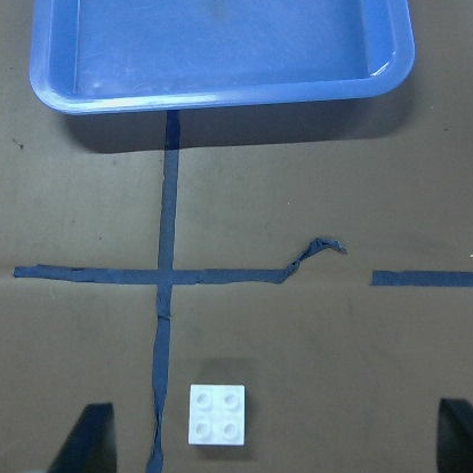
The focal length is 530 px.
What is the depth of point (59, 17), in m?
0.383
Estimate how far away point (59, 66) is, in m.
0.373
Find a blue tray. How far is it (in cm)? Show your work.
Pixel: (144, 29)
Opposite edges: (33, 31), (410, 31)
Size in the image = 410 − 33 = 377 px
Actual size ≈ 25.8 cm
Depth = focal length × actual size / size in the image = 530 × 25.8 / 377 = 36.3 cm
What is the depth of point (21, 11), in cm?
41.0
